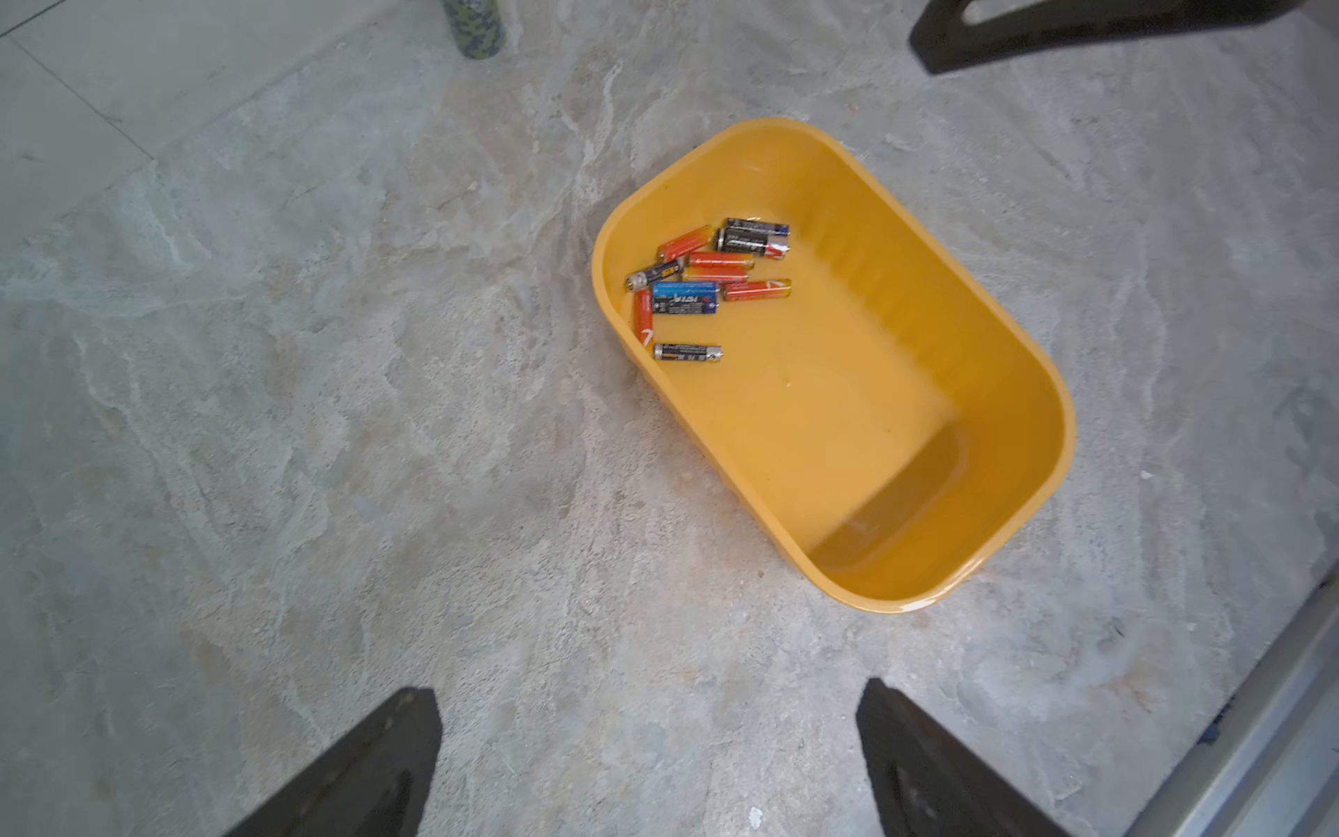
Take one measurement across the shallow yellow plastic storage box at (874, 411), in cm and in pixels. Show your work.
True size ~ 24.0 cm
Opposite edges: (657, 177), (1000, 546)
Apparent size = sqrt((1000 - 657)**2 + (546 - 177)**2) = 504 px
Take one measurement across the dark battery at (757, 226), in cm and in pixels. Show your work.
True size ~ 4.4 cm
Opposite edges: (725, 222), (790, 231)
Apparent size = sqrt((790 - 725)**2 + (231 - 222)**2) = 66 px
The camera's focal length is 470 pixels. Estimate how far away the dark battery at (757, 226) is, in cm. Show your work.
Depth = focal length * true size / apparent size = 470 * 4.4 / 66 = 31.3 cm
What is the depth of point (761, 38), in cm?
35.9
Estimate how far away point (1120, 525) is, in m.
0.280
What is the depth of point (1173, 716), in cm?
25.7
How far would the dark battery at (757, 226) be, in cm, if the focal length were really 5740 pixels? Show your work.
Depth = focal length * true size / apparent size = 5740 * 4.4 / 66 = 382.7 cm
